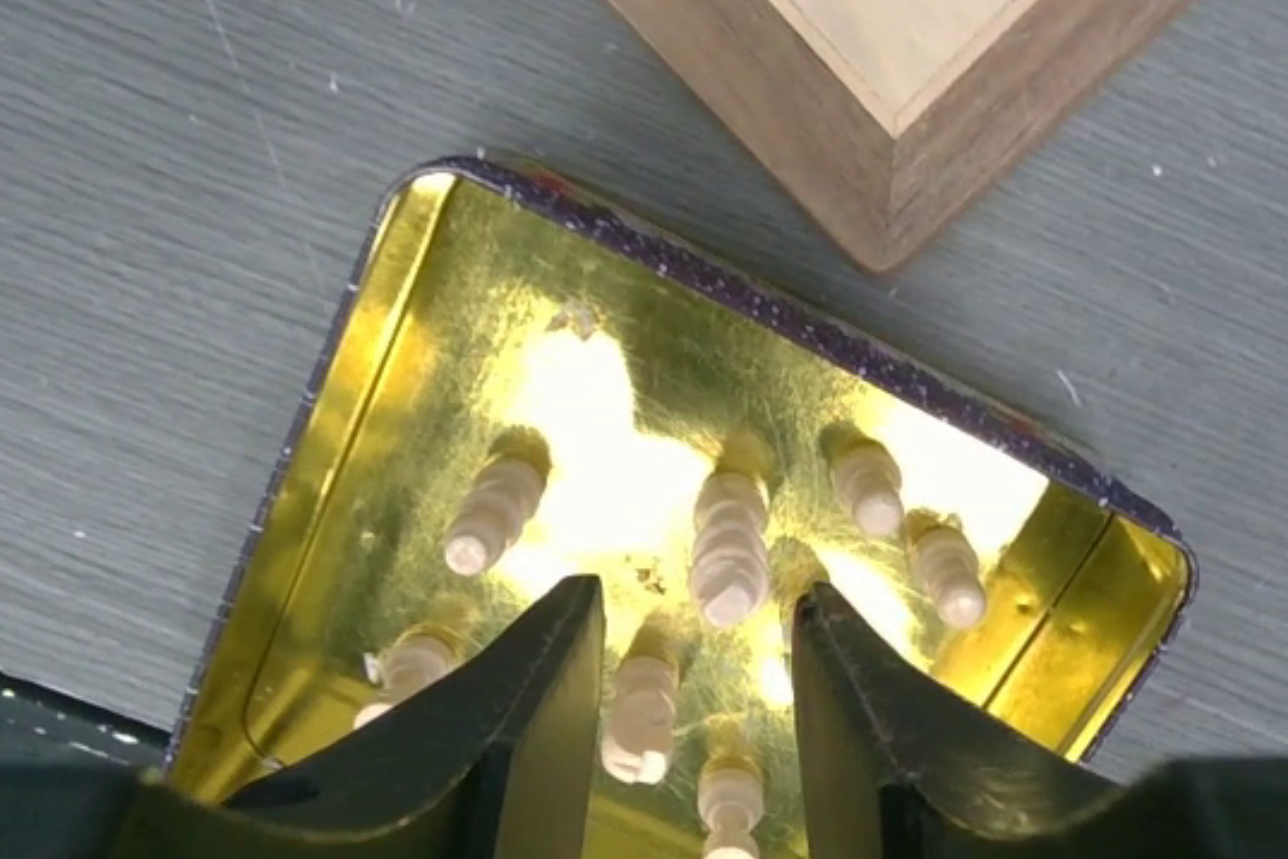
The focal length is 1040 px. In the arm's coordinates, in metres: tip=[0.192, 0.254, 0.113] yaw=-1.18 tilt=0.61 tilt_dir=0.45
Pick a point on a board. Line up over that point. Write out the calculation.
Board: at (891, 22)
Going straight down, the gripper lands at: (713, 445)
Error right in the picture ≈ 0.035 m
Error up in the picture ≈ 0.090 m
Picture right, in the arm's axes = (cos(yaw), sin(yaw)) = (cos(-1.18), sin(-1.18)) = (0.381, -0.925)
Picture up, in the arm's axes = (-sin(yaw), cos(yaw)) = (0.925, 0.381)
Move = error right · picture right + error up · picture up = 0.035 · (0.381, -0.925) + 0.090 · (0.925, 0.381) = (0.097, 0.002) m
Goal = tip + move = (0.192, 0.254) + (0.097, 0.002) = (0.289, 0.256) m
Distance to move = √(0.097² + 0.002²) = 0.097 m
Lined up already (within 0.02 m)? 0.097 ≥ 0.02, so no
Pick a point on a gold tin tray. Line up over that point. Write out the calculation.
Gold tin tray: at (543, 327)
Going straight down, the gripper lands at: (713, 445)
Error right in the picture ≈ -0.039 m
Error up in the picture ≈ 0.028 m
Picture right, in the arm's axes = (cos(yaw), sin(yaw)) = (cos(-1.18), sin(-1.18)) = (0.381, -0.925)
Picture up, in the arm's axes = (-sin(yaw), cos(yaw)) = (0.925, 0.381)
Move = error right · picture right + error up · picture up = -0.039 · (0.381, -0.925) + 0.028 · (0.925, 0.381) = (0.011, 0.047) m
Goal = tip + move = (0.192, 0.254) + (0.011, 0.047) = (0.203, 0.301) m
Distance to move = √(0.011² + 0.047²) = 0.048 m
Lined up already (within 0.02 m)? 0.048 ≥ 0.02, so no
